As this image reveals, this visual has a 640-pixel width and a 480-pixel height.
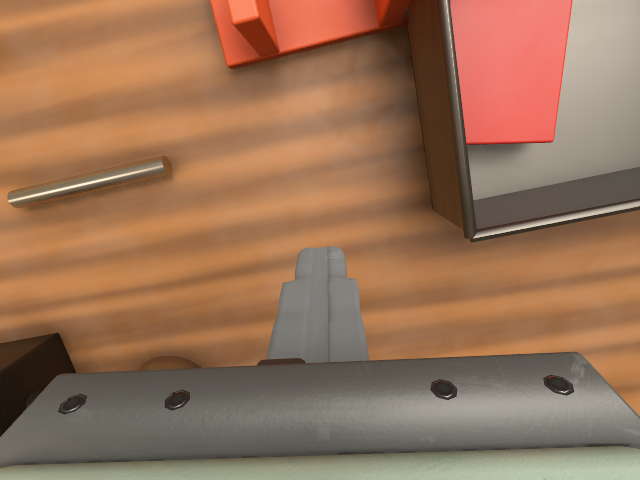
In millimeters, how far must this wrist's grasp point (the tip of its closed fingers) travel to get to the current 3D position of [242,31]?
148

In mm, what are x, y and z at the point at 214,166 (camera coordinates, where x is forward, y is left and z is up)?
(305, 90, 63)

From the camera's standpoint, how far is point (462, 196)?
212 millimetres

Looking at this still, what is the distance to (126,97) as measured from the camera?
0.29 metres

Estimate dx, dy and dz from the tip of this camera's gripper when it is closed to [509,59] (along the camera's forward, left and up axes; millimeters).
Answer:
(78, -127, 134)

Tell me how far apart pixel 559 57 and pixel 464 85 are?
0.06m

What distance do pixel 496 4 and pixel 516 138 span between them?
0.09 metres

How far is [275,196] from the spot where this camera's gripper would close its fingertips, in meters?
0.16

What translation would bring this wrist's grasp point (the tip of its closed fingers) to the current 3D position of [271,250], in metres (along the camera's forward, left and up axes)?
(0.159, 0.045, 0.003)

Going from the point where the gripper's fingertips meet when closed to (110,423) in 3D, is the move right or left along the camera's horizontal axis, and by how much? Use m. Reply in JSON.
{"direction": "left", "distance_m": 0.039}

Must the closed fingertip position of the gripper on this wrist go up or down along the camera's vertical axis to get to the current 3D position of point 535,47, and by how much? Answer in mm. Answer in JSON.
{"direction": "up", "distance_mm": 140}

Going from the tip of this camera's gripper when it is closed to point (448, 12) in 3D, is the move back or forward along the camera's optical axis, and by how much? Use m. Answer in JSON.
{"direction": "forward", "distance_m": 0.024}

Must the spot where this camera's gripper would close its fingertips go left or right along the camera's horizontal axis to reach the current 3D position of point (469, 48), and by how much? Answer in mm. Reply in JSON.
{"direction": "right", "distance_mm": 99}

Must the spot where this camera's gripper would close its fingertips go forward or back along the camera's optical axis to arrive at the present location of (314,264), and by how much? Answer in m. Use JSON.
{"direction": "back", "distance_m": 0.019}

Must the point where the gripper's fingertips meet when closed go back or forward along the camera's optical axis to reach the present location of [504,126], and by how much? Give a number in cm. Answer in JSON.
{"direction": "forward", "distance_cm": 8.9}

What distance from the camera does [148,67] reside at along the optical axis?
28.7 cm

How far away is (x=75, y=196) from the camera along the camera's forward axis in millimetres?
317

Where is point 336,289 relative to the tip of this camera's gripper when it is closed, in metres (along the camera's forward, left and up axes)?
(-0.039, -0.005, -0.005)

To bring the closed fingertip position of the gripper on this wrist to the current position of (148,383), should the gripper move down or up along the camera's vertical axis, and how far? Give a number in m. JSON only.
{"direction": "down", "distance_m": 0.017}

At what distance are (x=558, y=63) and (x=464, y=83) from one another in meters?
0.06
